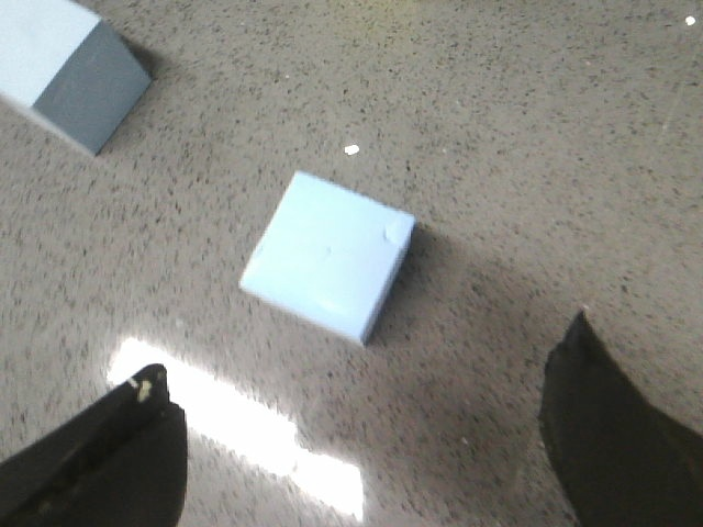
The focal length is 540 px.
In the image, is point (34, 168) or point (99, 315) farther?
point (34, 168)

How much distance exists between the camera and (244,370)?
287 mm

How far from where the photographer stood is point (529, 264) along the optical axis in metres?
0.29

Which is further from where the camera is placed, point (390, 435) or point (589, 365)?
point (390, 435)

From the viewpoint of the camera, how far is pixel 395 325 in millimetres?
289

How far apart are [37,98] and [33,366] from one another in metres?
0.14

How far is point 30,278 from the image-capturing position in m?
0.30

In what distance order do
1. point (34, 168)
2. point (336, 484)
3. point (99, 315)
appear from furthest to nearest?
point (34, 168) > point (99, 315) > point (336, 484)

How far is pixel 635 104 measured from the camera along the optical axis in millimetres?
310

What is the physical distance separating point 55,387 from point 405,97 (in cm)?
25.2

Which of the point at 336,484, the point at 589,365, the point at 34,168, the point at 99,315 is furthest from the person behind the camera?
the point at 34,168

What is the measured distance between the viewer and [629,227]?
0.966ft

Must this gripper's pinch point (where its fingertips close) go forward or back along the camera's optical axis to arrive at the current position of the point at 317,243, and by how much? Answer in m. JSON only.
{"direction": "forward", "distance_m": 0.122}

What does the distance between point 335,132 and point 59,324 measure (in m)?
0.19

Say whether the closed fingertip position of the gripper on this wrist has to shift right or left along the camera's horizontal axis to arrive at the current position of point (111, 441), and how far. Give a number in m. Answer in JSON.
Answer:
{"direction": "left", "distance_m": 0.041}

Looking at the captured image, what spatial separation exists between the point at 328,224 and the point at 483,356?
112mm

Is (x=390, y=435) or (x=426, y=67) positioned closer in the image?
(x=390, y=435)

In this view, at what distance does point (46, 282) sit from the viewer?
0.997 ft

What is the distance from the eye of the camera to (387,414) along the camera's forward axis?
279 millimetres

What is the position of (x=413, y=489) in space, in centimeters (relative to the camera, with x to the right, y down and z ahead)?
(3.3, 11.8, 27.0)

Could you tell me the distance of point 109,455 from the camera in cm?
8.7

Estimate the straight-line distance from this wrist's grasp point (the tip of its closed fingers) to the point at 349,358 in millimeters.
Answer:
171

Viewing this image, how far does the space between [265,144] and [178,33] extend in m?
0.09

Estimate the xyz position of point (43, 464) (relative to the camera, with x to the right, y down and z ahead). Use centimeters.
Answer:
(-4.3, 3.0, 7.7)

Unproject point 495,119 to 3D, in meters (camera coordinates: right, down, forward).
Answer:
(0.085, -0.076, 0.312)

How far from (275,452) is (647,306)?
0.21 meters

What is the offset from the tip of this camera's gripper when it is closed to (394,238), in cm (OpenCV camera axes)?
(1.8, -3.7, 12.1)
